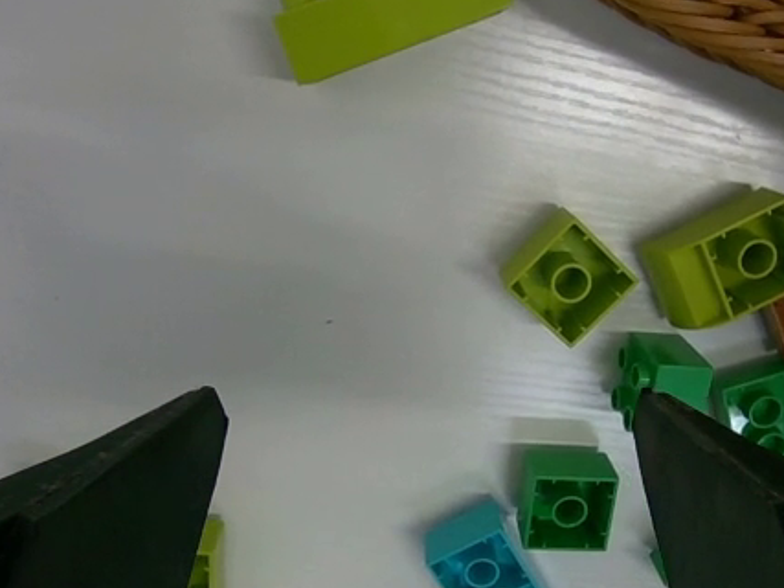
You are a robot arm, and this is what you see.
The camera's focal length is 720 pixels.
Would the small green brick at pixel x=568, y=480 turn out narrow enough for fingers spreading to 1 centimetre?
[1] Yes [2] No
2
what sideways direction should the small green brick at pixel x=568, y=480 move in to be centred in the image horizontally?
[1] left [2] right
1
